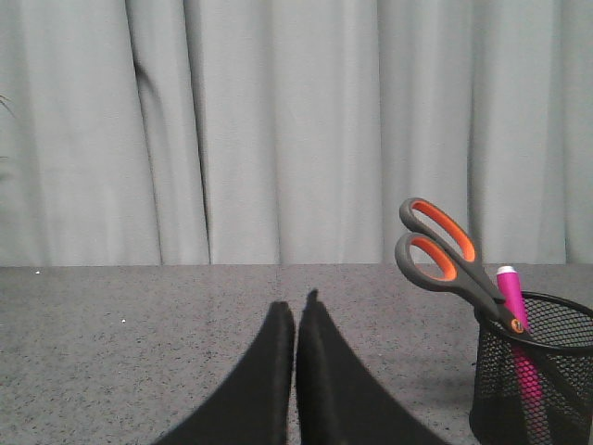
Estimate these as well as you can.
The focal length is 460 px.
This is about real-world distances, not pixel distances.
The distance from point (306, 214) to point (530, 354) is 44.7 cm.
The camera sees point (530, 354) at a depth of 29.8 cm.
From where the picture was taken, point (31, 69) is about 64.3 cm away.
The z-distance from the camera to point (398, 172) is 69.8 cm.
Point (306, 214) has a depth from the camera of 71.6 cm.
Point (32, 92) appears at a camera distance of 64.9 cm.
